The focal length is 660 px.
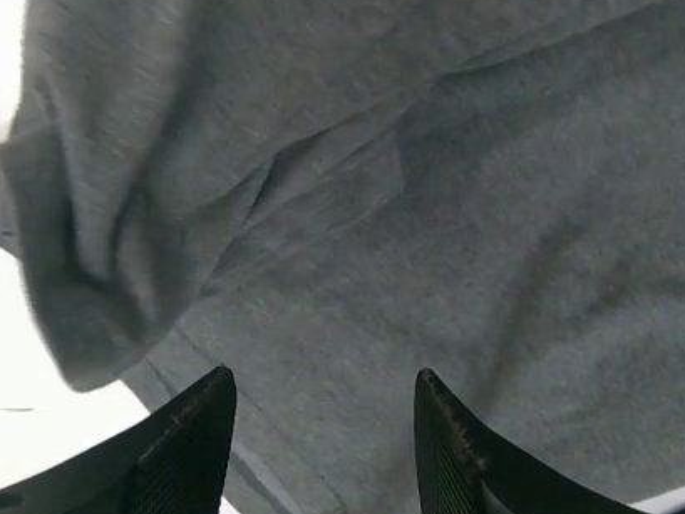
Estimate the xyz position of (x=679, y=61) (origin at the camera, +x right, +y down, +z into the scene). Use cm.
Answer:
(10.7, -6.2, 21.2)

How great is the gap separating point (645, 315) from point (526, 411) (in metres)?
0.062

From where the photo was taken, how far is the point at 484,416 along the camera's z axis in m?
0.276

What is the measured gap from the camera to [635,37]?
0.686 feet

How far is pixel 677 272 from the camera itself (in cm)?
24.6

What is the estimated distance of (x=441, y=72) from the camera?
194 mm

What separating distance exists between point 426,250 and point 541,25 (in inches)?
3.35

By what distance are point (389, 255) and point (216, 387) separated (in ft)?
0.406

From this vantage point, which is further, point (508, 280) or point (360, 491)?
point (360, 491)

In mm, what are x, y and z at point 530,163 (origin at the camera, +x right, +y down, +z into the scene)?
(64, -32, 227)

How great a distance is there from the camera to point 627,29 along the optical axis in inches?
8.18

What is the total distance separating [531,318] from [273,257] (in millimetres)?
103

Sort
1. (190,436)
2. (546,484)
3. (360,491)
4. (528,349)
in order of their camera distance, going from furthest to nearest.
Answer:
(360,491) > (528,349) > (190,436) > (546,484)

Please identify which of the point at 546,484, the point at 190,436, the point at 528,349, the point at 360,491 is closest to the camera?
the point at 546,484

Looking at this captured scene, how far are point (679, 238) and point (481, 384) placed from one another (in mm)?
93

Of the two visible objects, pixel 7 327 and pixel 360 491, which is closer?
pixel 7 327

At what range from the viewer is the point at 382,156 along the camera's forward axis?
21.8cm

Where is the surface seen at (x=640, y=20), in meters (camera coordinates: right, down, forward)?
(0.092, -0.073, 0.207)

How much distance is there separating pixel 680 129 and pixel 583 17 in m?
0.059

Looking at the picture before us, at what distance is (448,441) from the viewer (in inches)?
3.86

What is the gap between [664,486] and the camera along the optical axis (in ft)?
0.944

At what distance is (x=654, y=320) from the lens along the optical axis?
0.256 metres
